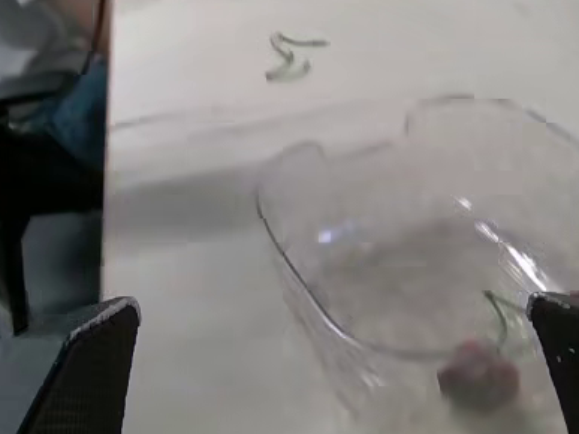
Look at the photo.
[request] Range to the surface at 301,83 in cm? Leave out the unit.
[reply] 51.7
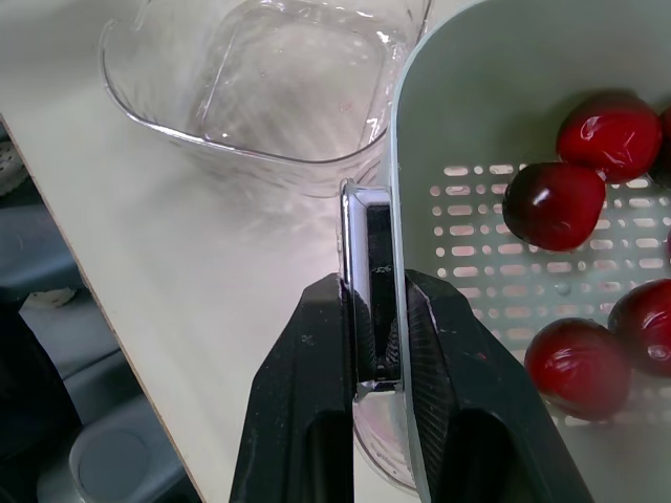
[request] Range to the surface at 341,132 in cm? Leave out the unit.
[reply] 27.0
